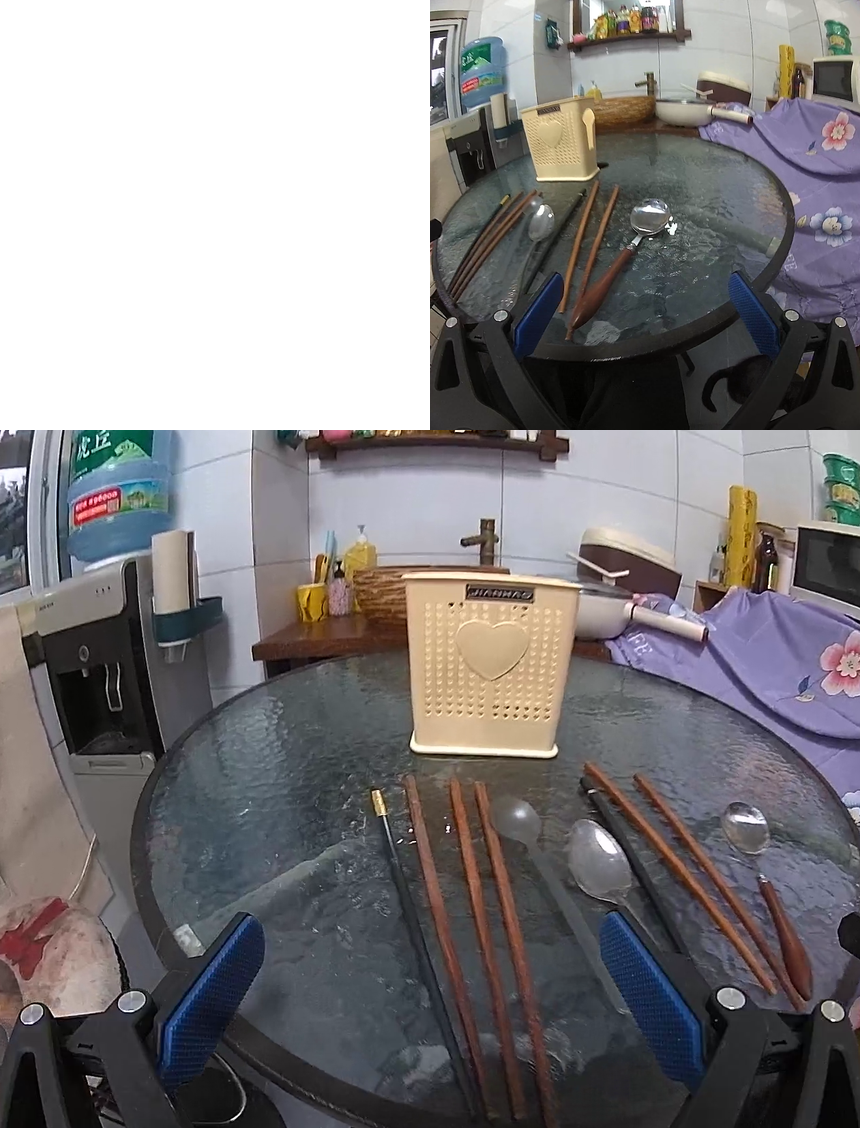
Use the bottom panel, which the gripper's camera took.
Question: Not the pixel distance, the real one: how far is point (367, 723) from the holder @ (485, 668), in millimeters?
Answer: Close to 159 millimeters.

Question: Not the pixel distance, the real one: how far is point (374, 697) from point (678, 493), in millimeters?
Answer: Close to 1307 millimeters.

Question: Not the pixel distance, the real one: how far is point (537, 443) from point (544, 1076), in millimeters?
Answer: Close to 1345 millimeters.

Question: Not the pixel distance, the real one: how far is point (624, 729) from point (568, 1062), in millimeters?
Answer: Close to 385 millimeters.

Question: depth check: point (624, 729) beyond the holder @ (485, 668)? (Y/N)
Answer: Y.

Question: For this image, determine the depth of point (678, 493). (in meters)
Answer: 0.958 meters, roughly.

